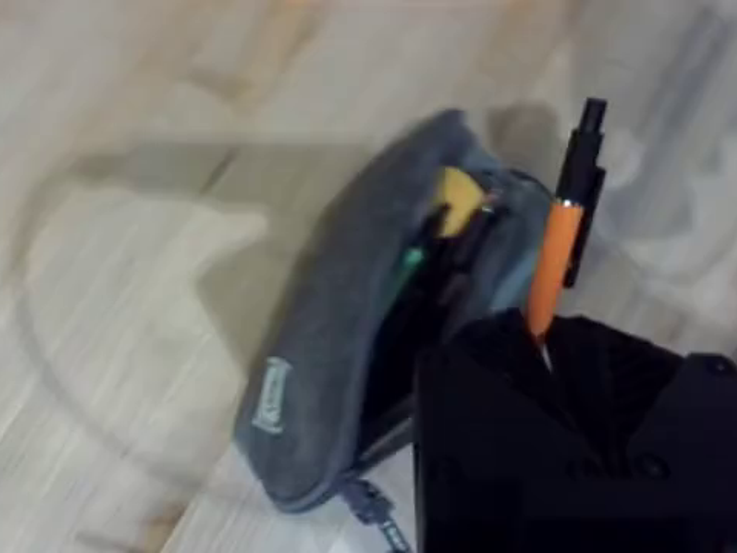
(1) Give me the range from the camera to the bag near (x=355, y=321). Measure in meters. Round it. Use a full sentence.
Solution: The camera is separated from the bag near (x=355, y=321) by 0.27 meters.
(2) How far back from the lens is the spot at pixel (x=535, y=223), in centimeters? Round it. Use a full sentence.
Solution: The distance between the lens and the spot at pixel (x=535, y=223) is 31 centimeters.
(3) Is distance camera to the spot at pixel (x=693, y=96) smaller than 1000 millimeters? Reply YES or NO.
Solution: YES
